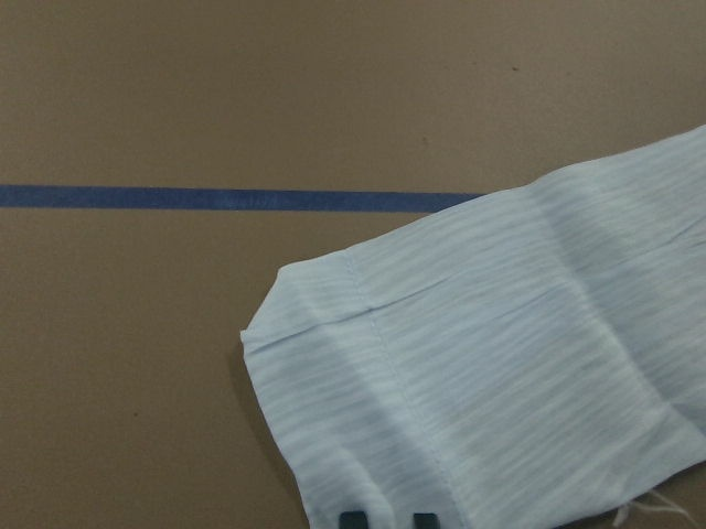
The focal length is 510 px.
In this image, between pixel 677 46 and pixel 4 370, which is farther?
pixel 677 46

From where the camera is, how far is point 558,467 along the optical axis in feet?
0.570

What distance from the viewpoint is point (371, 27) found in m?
0.257

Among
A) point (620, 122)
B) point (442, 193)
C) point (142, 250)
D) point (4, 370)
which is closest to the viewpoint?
point (4, 370)

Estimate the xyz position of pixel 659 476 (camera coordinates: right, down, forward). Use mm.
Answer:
(106, 73, 177)

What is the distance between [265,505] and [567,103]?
0.224 meters

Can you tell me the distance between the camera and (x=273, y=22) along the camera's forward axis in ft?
0.817

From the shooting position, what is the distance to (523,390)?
0.184 meters

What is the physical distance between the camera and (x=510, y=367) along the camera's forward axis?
18.7 centimetres

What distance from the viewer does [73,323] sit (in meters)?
0.175

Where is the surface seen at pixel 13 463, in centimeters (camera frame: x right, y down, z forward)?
(-10.3, 6.0, 15.5)

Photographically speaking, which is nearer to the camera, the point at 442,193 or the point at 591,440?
the point at 591,440

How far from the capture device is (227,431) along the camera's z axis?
167 mm

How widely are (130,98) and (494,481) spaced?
207 mm

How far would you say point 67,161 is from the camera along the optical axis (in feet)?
0.662

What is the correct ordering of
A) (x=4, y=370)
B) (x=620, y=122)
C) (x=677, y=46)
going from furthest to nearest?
(x=677, y=46), (x=620, y=122), (x=4, y=370)

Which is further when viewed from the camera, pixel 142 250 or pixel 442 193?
pixel 442 193

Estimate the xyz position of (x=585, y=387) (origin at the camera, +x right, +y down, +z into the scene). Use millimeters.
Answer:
(85, 44, 188)

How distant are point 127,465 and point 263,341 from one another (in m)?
0.057

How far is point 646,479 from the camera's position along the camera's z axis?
6.95 inches

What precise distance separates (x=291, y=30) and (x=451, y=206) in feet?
0.388

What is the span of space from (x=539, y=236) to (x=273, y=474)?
14.0 cm

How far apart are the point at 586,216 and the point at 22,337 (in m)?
0.222
